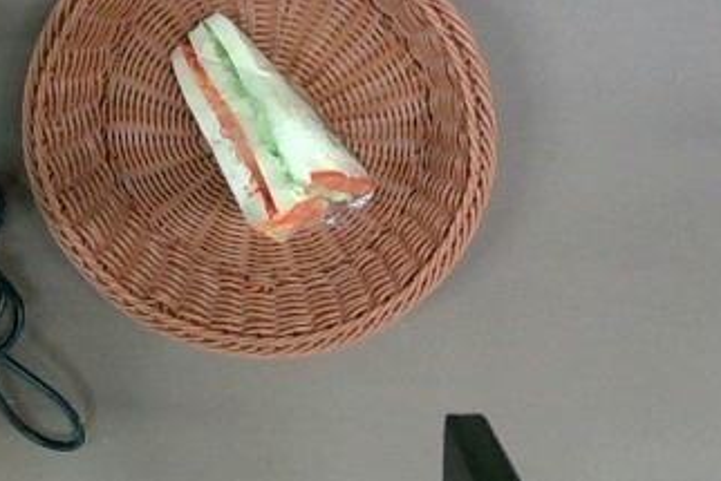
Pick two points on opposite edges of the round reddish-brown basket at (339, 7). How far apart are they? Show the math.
Real size ≈ 29.0 cm
Opposite edges: (23, 129), (493, 129)
Apparent size = 493 - 23 = 470 px
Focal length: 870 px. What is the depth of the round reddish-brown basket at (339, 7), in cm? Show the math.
Distance from the camera = focal length * real size / apparent size = 870 * 29.0 / 470 = 53.7 cm
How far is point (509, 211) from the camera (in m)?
0.594
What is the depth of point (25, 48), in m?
0.583
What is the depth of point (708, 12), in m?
0.550
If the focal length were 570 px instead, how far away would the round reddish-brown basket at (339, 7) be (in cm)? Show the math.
Distance from the camera = focal length * real size / apparent size = 570 * 29.0 / 470 = 35.2 cm
